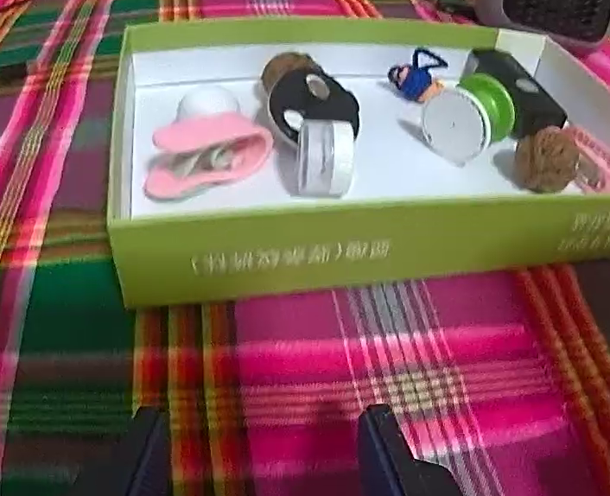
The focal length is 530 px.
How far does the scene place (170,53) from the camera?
0.243m

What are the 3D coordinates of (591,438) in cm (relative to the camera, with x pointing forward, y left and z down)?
(13.9, -8.9, 5.6)

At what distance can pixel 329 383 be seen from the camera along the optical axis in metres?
0.147

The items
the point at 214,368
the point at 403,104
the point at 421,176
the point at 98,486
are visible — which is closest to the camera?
the point at 98,486

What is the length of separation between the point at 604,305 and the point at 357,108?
0.432 feet

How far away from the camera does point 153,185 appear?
18.5 cm

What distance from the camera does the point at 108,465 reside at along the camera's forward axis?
0.280 ft

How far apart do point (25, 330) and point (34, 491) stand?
0.176ft

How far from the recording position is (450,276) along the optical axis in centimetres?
18.1

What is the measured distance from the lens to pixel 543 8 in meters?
0.334

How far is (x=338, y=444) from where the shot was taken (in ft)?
0.437

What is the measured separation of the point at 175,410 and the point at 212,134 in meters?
0.098

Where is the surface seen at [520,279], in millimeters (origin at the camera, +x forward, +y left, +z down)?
(183, -79, 11)

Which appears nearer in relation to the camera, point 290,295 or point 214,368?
point 214,368

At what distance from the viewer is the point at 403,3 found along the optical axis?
391mm

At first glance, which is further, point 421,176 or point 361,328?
point 421,176

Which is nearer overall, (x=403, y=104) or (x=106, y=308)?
(x=106, y=308)

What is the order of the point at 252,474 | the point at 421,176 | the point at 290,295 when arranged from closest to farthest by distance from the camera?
the point at 252,474, the point at 290,295, the point at 421,176

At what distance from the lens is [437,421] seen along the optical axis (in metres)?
0.140

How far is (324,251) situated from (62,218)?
10.0 cm

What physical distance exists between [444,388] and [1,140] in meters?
0.216

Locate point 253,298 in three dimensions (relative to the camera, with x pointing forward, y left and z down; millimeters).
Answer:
(165, 16, 16)

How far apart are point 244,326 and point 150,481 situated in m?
0.071
